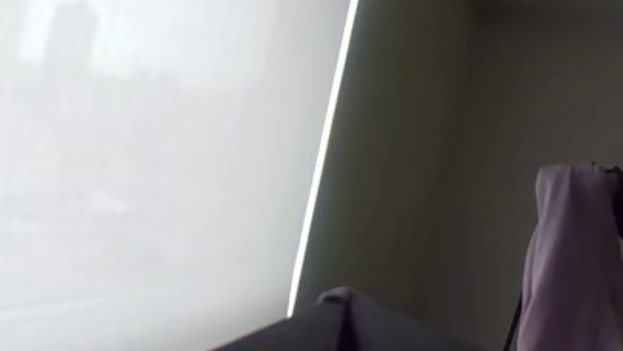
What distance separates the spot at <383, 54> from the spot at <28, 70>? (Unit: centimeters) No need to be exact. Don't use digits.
one hundred three centimetres
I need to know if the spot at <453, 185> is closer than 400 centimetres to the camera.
yes
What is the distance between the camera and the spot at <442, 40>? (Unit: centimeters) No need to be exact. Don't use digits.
one hundred seventy-eight centimetres
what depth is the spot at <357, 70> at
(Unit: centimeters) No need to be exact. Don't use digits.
one hundred forty-one centimetres
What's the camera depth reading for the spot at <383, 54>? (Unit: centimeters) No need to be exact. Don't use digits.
one hundred fifty centimetres
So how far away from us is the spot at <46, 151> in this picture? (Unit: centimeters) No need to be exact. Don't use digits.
seventy-six centimetres
